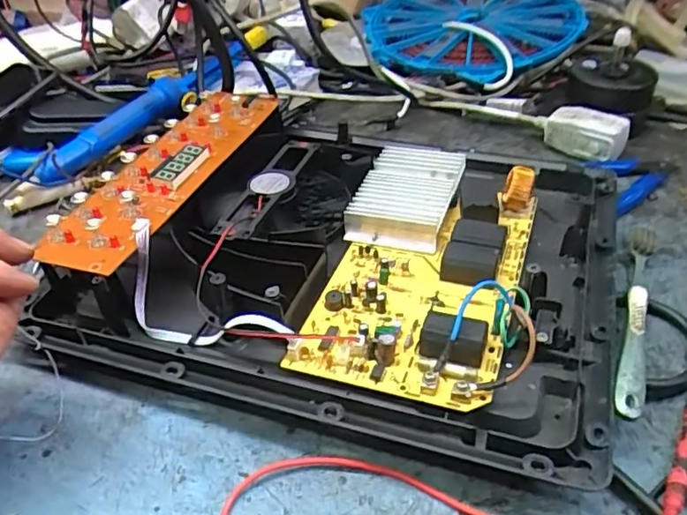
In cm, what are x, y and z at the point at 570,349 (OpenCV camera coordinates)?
(13.3, 5.4, 35.1)

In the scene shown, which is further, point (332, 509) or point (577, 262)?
point (577, 262)

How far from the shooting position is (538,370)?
348 millimetres

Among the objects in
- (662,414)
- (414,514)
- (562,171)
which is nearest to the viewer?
(414,514)

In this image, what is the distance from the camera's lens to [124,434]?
0.35 m

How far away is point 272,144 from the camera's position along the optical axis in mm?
522

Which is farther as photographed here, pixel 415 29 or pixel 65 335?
pixel 415 29

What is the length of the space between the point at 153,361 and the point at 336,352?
0.11 meters

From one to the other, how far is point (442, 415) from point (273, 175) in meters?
0.25

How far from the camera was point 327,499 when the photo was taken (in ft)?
1.03

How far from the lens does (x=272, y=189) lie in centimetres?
47.1

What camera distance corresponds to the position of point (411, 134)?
62.6 cm

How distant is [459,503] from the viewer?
31.0cm

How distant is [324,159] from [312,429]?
0.26m

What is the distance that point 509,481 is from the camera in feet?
1.04

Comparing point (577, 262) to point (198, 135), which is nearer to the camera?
point (577, 262)

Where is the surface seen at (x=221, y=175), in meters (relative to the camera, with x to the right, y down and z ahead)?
(-0.098, -0.066, 0.482)

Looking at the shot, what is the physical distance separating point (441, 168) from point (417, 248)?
0.08 meters

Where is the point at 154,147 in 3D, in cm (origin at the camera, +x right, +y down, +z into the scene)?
(-15.3, -8.9, 48.5)

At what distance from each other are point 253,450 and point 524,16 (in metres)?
0.56

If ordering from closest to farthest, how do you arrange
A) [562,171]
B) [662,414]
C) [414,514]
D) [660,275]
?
[414,514], [662,414], [660,275], [562,171]

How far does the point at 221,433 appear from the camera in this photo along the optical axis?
0.35 meters

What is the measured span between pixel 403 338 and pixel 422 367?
27mm
